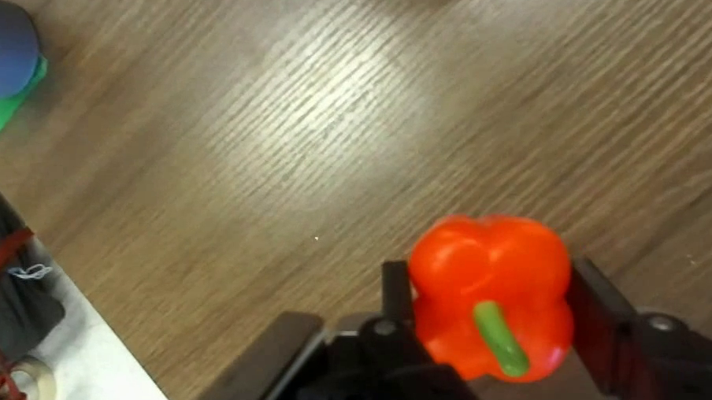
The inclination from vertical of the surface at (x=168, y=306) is 90 deg.
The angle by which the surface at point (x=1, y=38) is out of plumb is 1 deg.
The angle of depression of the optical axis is 75 deg.
